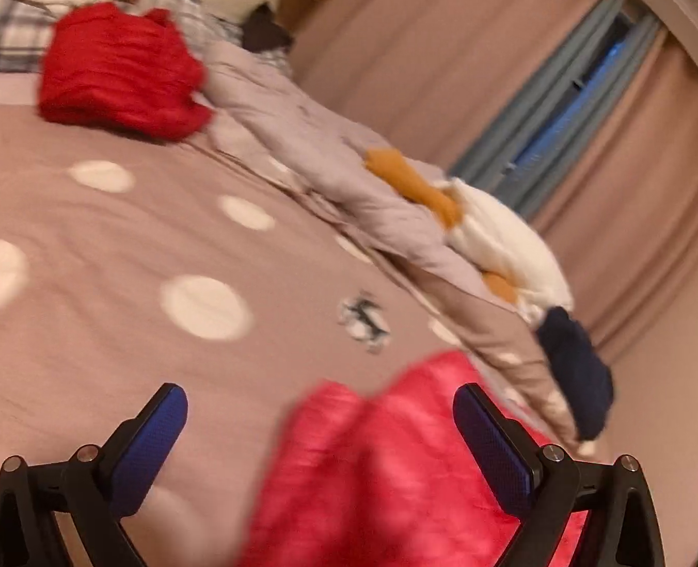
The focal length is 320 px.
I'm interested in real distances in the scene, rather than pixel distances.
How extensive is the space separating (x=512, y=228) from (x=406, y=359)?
0.500m

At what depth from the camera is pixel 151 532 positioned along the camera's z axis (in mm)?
98

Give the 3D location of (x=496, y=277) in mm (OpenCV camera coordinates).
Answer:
(340, -16, 673)

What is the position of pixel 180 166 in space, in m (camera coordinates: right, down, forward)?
(-0.217, -0.157, 0.354)

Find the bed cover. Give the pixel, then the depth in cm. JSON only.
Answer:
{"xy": [65, 260], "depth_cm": 16.5}

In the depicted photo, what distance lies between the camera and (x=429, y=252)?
0.528 m

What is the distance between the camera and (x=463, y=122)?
1.119m

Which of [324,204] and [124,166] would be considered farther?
[324,204]

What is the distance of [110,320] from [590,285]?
60.99 inches

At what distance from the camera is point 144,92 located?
0.322 meters

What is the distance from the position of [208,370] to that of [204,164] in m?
0.326

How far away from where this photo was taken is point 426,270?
0.515 meters

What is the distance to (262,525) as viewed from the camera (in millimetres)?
132

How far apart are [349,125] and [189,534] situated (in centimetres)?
116.4

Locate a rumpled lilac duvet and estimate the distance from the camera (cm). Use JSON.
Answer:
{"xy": [303, 146], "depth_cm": 60.0}

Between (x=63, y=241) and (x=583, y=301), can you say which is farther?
(x=583, y=301)

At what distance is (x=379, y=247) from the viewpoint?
515 millimetres

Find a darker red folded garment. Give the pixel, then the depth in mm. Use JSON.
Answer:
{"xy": [117, 69], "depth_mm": 278}

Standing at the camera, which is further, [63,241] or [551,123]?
[551,123]

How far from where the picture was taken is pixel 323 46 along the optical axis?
1.151 metres
